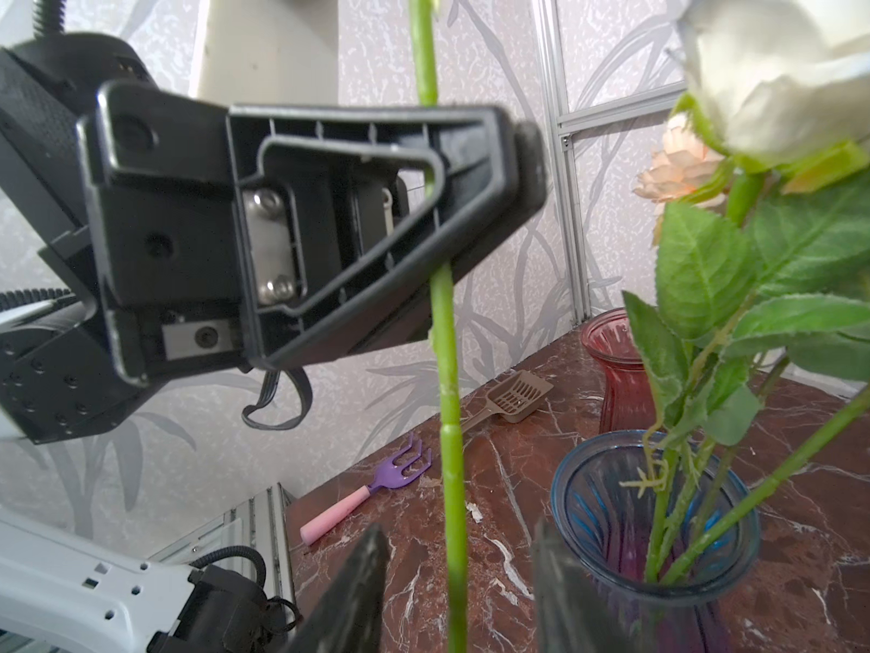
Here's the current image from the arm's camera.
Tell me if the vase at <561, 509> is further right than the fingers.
yes
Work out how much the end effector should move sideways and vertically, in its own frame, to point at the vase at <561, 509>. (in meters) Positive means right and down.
(0.065, 0.097)
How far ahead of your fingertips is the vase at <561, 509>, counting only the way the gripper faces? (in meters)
0.085
